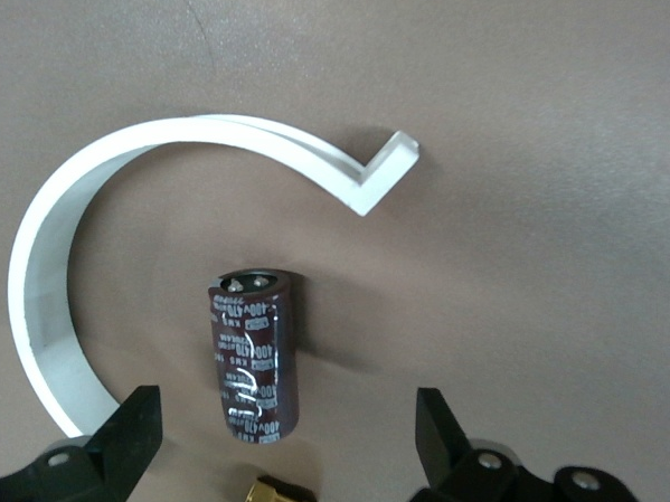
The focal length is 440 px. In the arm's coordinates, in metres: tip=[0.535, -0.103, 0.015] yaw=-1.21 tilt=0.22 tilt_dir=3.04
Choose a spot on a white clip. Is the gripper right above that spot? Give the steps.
White clip: pixel (54, 231)
Going straight down, the gripper lands at: (288, 411)
Error right in the picture ≈ -0.088 m
Error up in the picture ≈ 0.067 m
Picture right, in the arm's axes = (cos(yaw), sin(yaw)) = (cos(-1.21), sin(-1.21)) = (0.353, -0.936)
Picture up, in the arm's axes = (-sin(yaw), cos(yaw)) = (0.936, 0.353)
Move = error right · picture right + error up · picture up = -0.088 · (0.353, -0.936) + 0.067 · (0.936, 0.353) = (0.032, 0.106) m
Goal = tip + move = (0.535, -0.103) + (0.032, 0.106) = (0.567, 0.003) m
Length of the move = √(0.032² + 0.106²) = 0.111 m
Lined up (within 0.02 m)? 0.111 ≥ 0.02, so no
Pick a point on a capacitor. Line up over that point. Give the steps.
Capacitor: pixel (254, 353)
Going straight down, the gripper lands at: (288, 411)
Error right in the picture ≈ -0.010 m
Error up in the picture ≈ 0.027 m
Picture right, in the arm's axes = (cos(yaw), sin(yaw)) = (cos(-1.21), sin(-1.21)) = (0.353, -0.936)
Picture up, in the arm's axes = (-sin(yaw), cos(yaw)) = (0.936, 0.353)
Move = error right · picture right + error up · picture up = -0.010 · (0.353, -0.936) + 0.027 · (0.936, 0.353) = (0.022, 0.019) m
Goal = tip + move = (0.535, -0.103) + (0.022, 0.019) = (0.557, -0.084) m
Length of the move = √(0.022² + 0.019²) = 0.029 m
Already lined up (within 0.02 m)? 0.029 ≥ 0.02, so no
